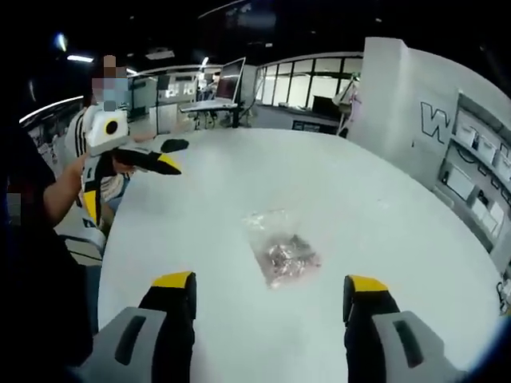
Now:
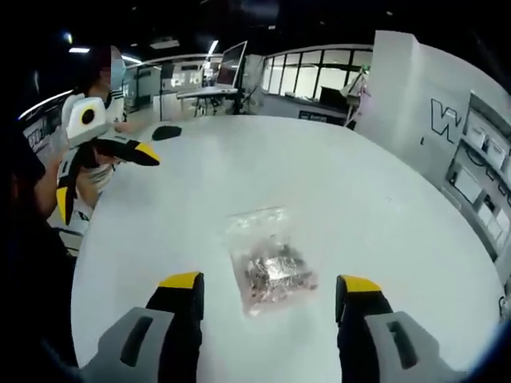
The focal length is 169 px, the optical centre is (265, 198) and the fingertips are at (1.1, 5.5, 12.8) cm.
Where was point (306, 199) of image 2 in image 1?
[305, 201]
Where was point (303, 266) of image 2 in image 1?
[309, 248]
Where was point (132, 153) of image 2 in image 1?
[155, 163]
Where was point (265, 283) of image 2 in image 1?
[283, 262]
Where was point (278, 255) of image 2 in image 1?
[289, 242]
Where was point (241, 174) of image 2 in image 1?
[248, 182]
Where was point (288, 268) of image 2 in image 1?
[299, 250]
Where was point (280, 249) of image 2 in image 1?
[291, 237]
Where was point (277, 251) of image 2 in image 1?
[288, 239]
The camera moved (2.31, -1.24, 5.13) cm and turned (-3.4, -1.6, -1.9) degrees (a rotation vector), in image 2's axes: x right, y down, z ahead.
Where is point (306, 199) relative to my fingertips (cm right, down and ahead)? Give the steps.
Match in image 1: (305, 201)
Lens distortion: small
Without the rotation = (305, 201) rotated by (3.4, 1.6, 1.9) degrees = (310, 192)
Shift in y = 192 - 199 = -7 px, too small to triangulate
Estimated depth ≈ 27.4 cm
Right of the camera = (x - centre x) · depth / focal length = (306 - 265) · 27.4 / 169 = 6.6 cm
Down from the camera = (y - centre y) · depth / focal length = (199 - 198) · 27.4 / 169 = 0.2 cm
From the fingertips = (right, down, depth) - fingertips = (6.6, 0.2, 27.4) - (1.1, 5.5, 12.8) = (5.5, -5.3, 14.6) cm
Would the fingertips close on that exact spot? no
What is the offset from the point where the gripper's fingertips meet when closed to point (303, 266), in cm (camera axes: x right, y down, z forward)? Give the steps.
Match in image 1: (309, 248)
Lens distortion: small
Without the rotation = (309, 248) rotated by (3.4, 1.6, 1.9) degrees = (312, 239)
Shift in y = 239 - 266 = -27 px
Pixels from centre = 239 - 198 = 41 px
Depth = (focal length · move down - pixels from centre · move ahead) / shift = (169 · (-1.24) - 41 · 5.13) / (-27) = (-209.56 - 210.33) / (-27) = -419.89 / (-27) = 15.6 cm
Right of the camera ≈ 3.7 cm
Down from the camera ≈ 6.7 cm
From the fingertips = (right, down, depth) - fingertips = (3.7, 6.7, 15.6) - (1.1, 5.5, 12.8) = (2.6, 1.2, 2.8) cm
Would the fingertips close on that exact spot? no
